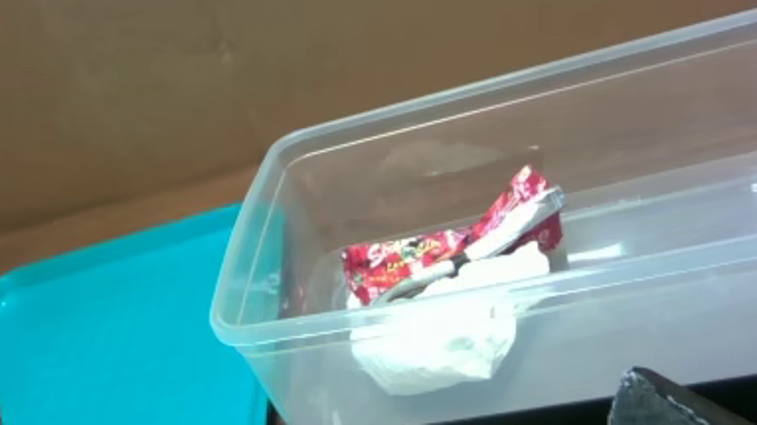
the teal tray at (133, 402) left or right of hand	left
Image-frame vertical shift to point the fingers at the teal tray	down
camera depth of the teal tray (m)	0.39
